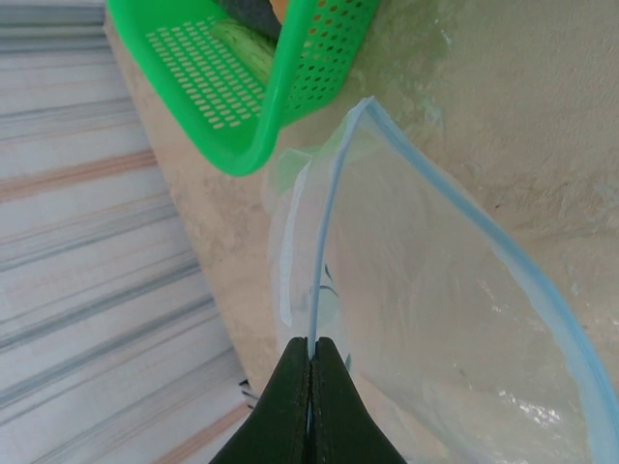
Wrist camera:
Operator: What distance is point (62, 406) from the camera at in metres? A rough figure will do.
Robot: 0.59 m or so.
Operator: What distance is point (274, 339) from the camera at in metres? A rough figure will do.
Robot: 0.55 m or so.
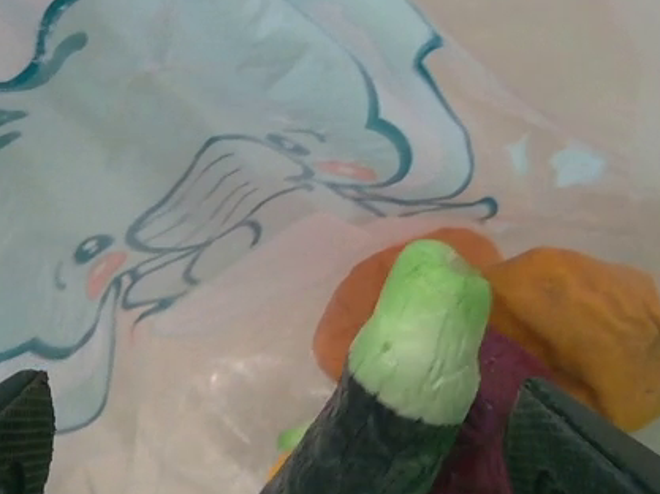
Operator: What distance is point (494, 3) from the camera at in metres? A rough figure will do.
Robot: 0.42 m or so.
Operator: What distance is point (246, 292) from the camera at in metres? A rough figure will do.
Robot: 0.38 m or so.
